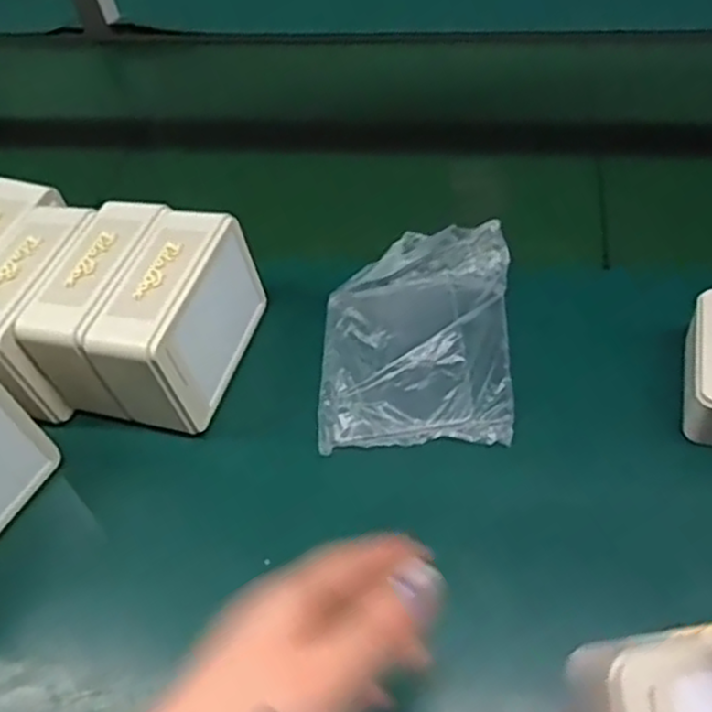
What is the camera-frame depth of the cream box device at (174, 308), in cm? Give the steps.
Edges: (229, 215), (129, 420)
True span parallel to the image plane: about 16.9 cm
Span in the image = sqrt((229 - 129)^2 + (420 - 215)^2) = 228 px
Focal length: about 730 px
Distance from the camera = focal length * true span / span in the image = 730 * 16.9 / 228 = 54.1 cm
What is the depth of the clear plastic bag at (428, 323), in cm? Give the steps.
Edges: (411, 233), (411, 447)
True span parallel to the image plane: about 16.6 cm
Span in the image = 447 - 233 = 214 px
Distance from the camera = focal length * true span / span in the image = 730 * 16.6 / 214 = 56.6 cm
